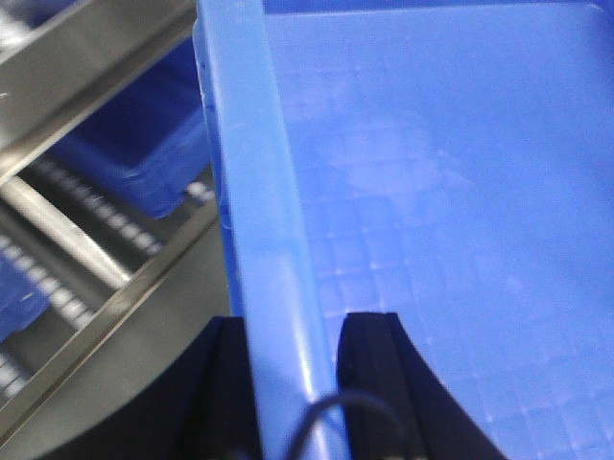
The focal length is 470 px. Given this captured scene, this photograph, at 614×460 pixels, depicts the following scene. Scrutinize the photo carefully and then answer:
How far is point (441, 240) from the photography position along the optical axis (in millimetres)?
273

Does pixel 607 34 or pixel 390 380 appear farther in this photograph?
pixel 607 34

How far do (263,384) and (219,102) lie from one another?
6.9cm

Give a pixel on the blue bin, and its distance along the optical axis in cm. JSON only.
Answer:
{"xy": [433, 172], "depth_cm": 28.8}

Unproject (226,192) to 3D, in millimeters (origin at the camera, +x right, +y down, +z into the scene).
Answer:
(-16, -4, 109)

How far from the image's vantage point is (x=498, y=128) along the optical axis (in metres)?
0.308

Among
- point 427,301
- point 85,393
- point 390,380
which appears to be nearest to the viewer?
point 390,380

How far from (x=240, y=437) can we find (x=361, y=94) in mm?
255

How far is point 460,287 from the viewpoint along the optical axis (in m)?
0.263

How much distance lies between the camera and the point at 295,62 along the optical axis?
307mm

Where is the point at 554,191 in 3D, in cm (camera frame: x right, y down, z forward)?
(16.3, -1.1, 30.0)

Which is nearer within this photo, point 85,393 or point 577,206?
point 577,206

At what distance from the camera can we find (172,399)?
0.077 meters

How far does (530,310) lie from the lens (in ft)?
0.860

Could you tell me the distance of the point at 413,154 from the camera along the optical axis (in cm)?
29.2

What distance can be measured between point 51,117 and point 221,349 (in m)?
0.410

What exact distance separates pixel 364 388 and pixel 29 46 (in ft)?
1.244

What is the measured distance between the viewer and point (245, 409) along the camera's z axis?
8.3 cm
